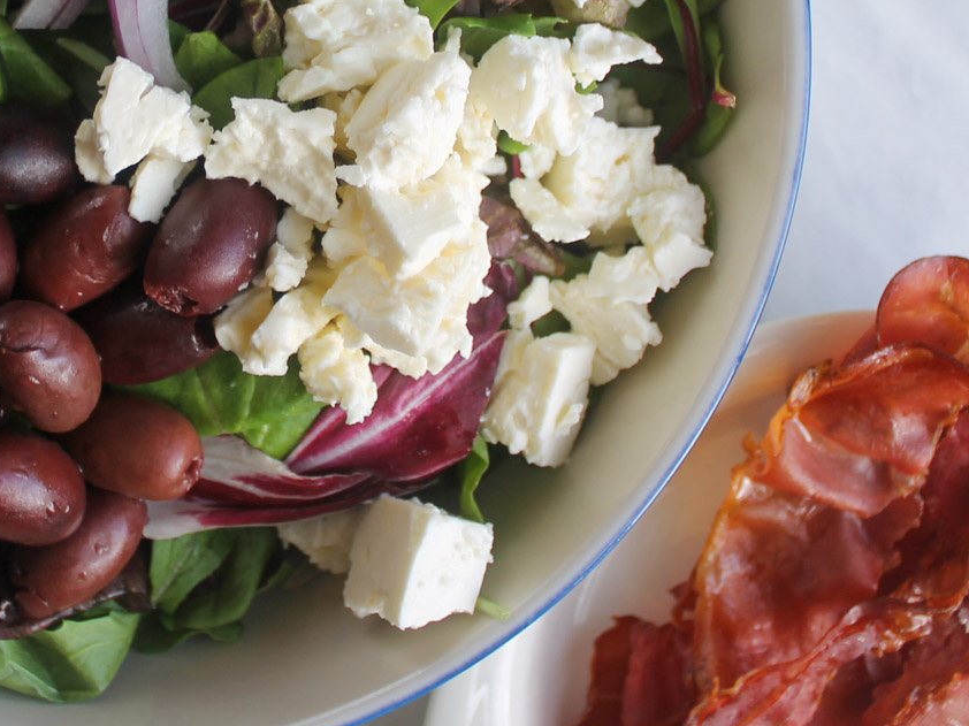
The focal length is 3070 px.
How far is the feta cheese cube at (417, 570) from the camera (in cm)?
51.2
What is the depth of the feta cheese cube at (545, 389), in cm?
52.5
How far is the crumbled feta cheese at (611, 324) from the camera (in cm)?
52.4
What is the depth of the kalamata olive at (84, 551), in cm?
50.7
